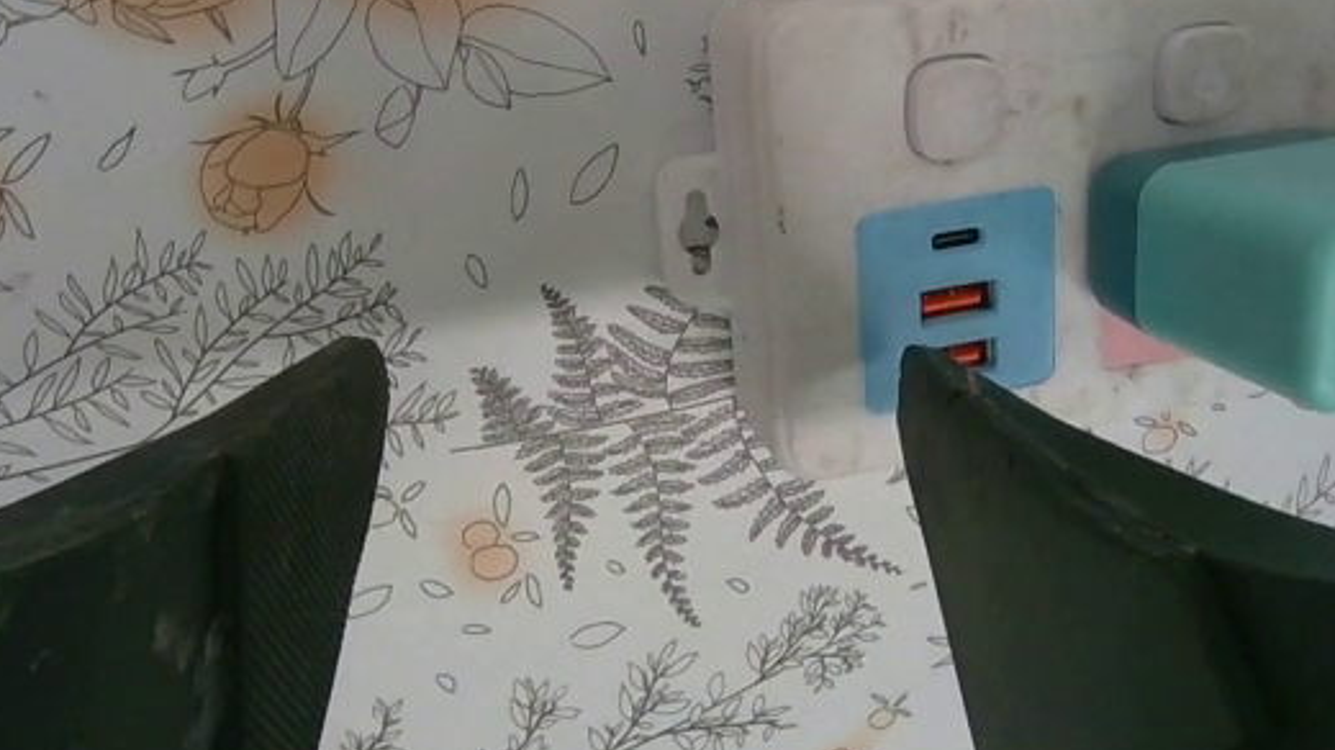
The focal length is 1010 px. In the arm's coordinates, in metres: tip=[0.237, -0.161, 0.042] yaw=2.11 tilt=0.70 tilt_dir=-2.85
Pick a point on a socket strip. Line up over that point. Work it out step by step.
Socket strip: pixel (1053, 73)
Where the gripper would land: (602, 303)
Offset right in the image ≈ 0.065 m
Offset up in the image ≈ 0.042 m
Image right, in the arm's axes = (cos(yaw), sin(yaw)) = (cos(2.11), sin(2.11)) = (-0.513, 0.858)
Image up, in the arm's axes = (-sin(yaw), cos(yaw)) = (-0.858, -0.513)
Move = offset right · image right + offset up · image up = 0.065 · (-0.513, 0.858) + 0.042 · (-0.858, -0.513) = (-0.069, 0.034) m
Target = tip + move = (0.237, -0.161) + (-0.069, 0.034) = (0.168, -0.127) m
Distance to move = √((-0.069)² + 0.034²) = 0.077 m
Lined up to begin with (within 0.02 m)? 0.077 ≥ 0.02, so no
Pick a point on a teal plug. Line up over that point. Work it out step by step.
Teal plug: pixel (1292, 258)
Where the gripper would land: (602, 303)
Offset right in the image ≈ 0.072 m
Offset up in the image ≈ 0.022 m
Image right, in the arm's axes = (cos(yaw), sin(yaw)) = (cos(2.11), sin(2.11)) = (-0.513, 0.858)
Image up, in the arm's axes = (-sin(yaw), cos(yaw)) = (-0.858, -0.513)
Move = offset right · image right + offset up · image up = 0.072 · (-0.513, 0.858) + 0.022 · (-0.858, -0.513) = (-0.056, 0.050) m
Target = tip + move = (0.237, -0.161) + (-0.056, 0.050) = (0.181, -0.111) m
Distance to move = √((-0.056)² + 0.050²) = 0.075 m
Lined up to begin with (within 0.02 m)? 0.075 ≥ 0.02, so no
